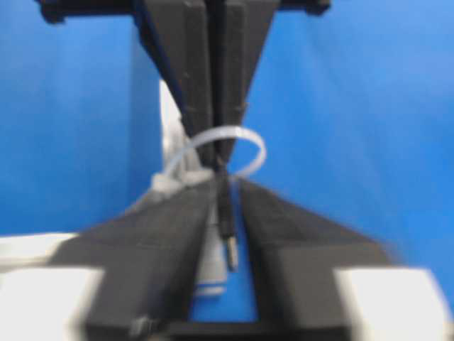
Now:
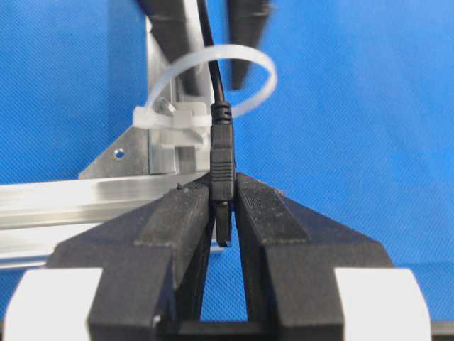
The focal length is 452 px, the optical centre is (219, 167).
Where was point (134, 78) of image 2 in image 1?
[150, 155]
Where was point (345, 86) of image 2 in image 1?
[321, 163]
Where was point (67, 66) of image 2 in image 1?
[96, 145]
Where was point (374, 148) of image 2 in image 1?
[346, 213]
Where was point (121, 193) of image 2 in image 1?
hidden
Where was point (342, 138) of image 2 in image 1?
[319, 204]
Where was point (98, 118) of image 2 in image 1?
[120, 187]
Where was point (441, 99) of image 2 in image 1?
[400, 175]
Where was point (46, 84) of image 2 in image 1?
[78, 159]
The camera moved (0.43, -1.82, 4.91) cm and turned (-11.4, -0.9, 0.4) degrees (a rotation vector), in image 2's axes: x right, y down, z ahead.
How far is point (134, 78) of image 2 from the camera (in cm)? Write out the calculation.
In image 1: (150, 155)
Lens distortion: small
Without the rotation = (150, 155) rotated by (11.4, 0.9, -0.4) degrees = (155, 64)
Shift in x = 155 − 134 = 21 px
Pixels from centre = 155 − 219 = -64 px
Depth = (focal length × move right − pixels from centre × move ahead) ÷ shift = (452 × 0.43 − (-64) × 4.91) ÷ 21 = (194.36 − (-314.24)) ÷ 21 = 508.6 ÷ 21 = 24.2 cm
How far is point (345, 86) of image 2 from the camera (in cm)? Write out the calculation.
In image 1: (321, 163)
Lens distortion: small
Without the rotation = (321, 163) rotated by (11.4, 0.9, -0.4) degrees = (331, 71)
Shift in y = 71 − 86 = -15 px
Pixels from centre = 71 − 167 = -96 px
Depth = (focal length × move down − pixels from centre × move ahead) ÷ shift = (452 × (-1.82) − (-96) × 4.91) ÷ (-15) = (-822.64 − (-471.36)) ÷ (-15) = -351.28 ÷ (-15) = 23.4 cm
